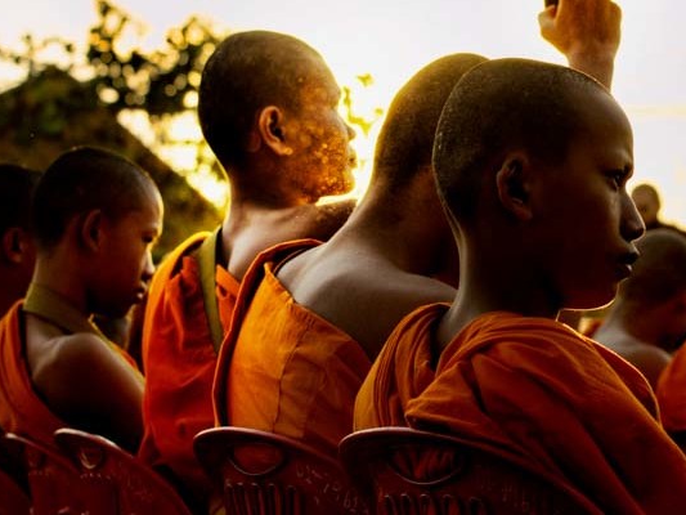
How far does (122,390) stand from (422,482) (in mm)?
2466

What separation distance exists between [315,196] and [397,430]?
1881 mm

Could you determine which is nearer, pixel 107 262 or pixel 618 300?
pixel 107 262

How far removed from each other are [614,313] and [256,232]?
2392 mm

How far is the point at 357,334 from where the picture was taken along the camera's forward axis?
9.36 feet

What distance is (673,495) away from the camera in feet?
6.93

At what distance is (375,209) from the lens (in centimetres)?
304

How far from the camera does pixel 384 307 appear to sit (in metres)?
2.82

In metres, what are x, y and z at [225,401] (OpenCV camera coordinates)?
(-0.24, 0.29, 3.21)

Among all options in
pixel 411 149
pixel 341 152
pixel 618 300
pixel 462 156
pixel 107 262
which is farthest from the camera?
pixel 618 300

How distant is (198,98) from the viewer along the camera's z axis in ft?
13.8

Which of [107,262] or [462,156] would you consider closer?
[462,156]

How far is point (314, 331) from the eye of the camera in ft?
9.45

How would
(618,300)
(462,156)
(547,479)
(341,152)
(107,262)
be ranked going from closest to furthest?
(547,479) → (462,156) → (341,152) → (107,262) → (618,300)

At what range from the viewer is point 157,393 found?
12.4ft

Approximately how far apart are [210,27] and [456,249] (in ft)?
22.9

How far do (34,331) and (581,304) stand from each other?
8.97 feet

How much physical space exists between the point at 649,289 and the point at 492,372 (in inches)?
149

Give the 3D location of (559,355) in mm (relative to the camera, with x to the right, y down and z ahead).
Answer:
(295, 134, 2141)

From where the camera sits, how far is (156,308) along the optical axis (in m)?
3.96

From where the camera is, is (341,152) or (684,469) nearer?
(684,469)

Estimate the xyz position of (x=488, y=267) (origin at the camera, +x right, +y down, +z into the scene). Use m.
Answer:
(0.23, 0.01, 2.44)

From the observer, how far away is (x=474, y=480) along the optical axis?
2101mm
